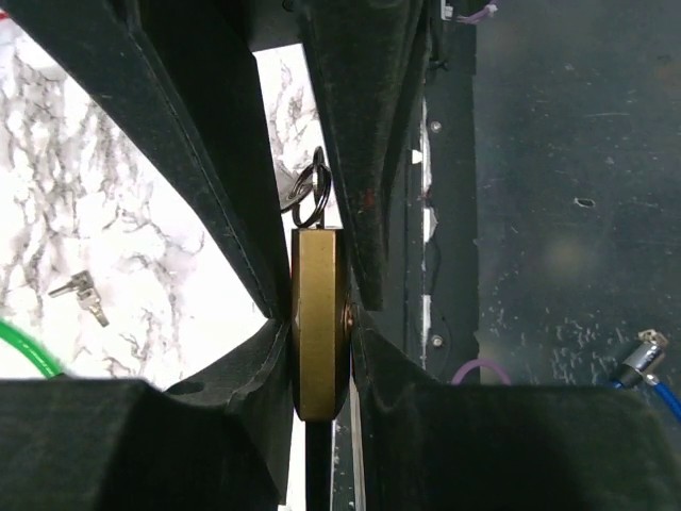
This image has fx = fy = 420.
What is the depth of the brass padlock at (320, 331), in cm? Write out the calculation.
Actual size ≈ 4.5 cm
Edge pixels: (320, 229), (320, 421)
Size in pixels = 421 - 229 = 192 px
Distance = focal length * actual size / size in pixels = 420 * 4.5 / 192 = 9.8 cm
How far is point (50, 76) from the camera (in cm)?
43.1
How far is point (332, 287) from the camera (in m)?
0.093
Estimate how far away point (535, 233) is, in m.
0.475
